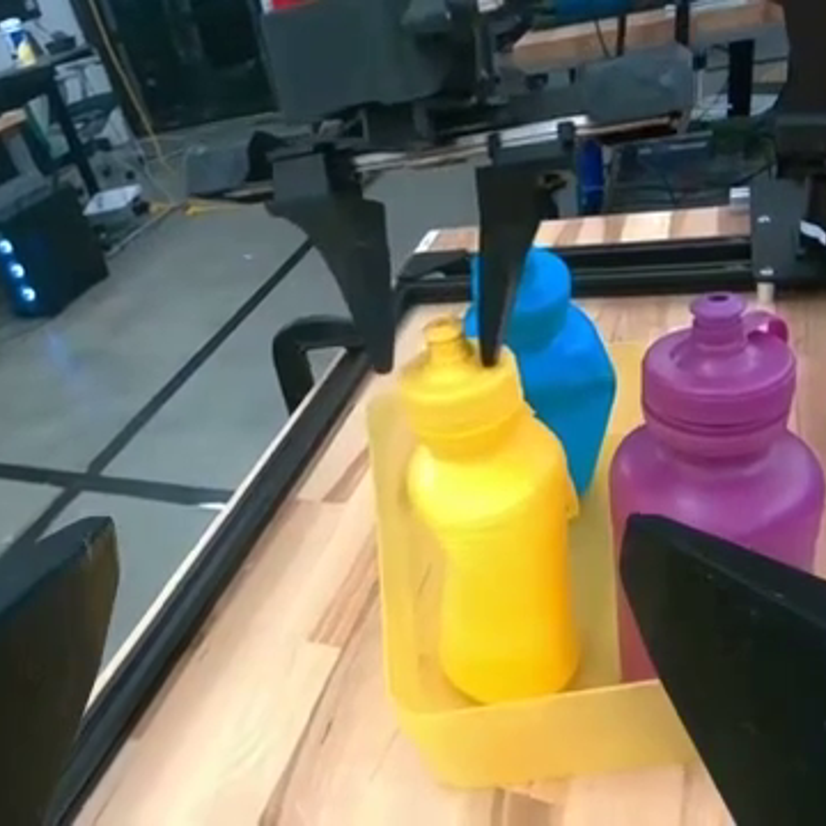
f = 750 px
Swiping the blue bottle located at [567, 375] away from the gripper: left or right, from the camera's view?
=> right
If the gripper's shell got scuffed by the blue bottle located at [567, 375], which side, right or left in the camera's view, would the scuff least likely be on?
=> left
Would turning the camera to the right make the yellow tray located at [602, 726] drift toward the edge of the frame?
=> no
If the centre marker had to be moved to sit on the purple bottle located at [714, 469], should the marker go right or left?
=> right
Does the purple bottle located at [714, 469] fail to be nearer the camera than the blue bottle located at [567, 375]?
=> no
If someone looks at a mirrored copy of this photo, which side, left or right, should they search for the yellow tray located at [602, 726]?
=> left
